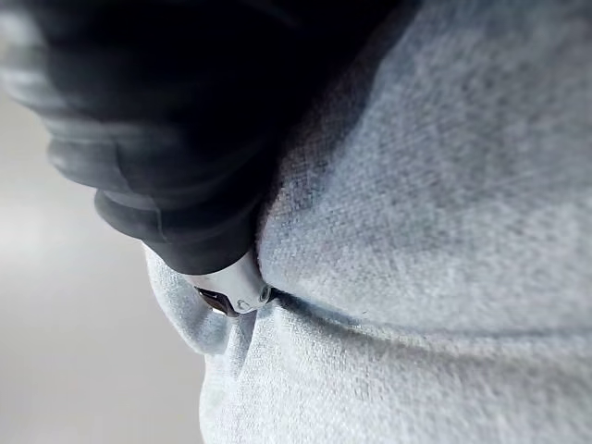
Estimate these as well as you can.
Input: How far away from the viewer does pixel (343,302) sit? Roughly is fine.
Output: 6 centimeters
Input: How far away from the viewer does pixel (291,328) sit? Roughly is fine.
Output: 8 centimeters
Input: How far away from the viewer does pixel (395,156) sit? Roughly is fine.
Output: 5 centimeters
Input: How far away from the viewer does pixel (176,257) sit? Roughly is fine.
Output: 7 centimeters
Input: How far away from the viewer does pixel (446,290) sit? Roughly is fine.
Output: 5 centimeters
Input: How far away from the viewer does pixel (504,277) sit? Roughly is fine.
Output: 4 centimeters
